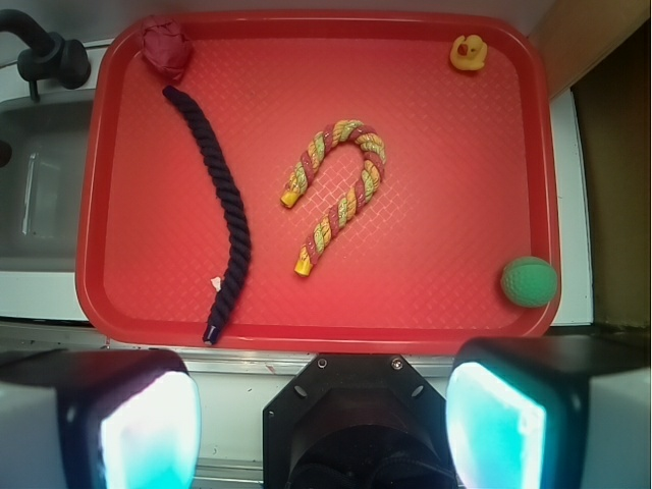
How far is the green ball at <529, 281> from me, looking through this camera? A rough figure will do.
approximately 26 centimeters

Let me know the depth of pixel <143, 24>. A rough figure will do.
approximately 28 centimeters

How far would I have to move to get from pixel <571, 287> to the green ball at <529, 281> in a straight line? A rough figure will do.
approximately 7 centimeters

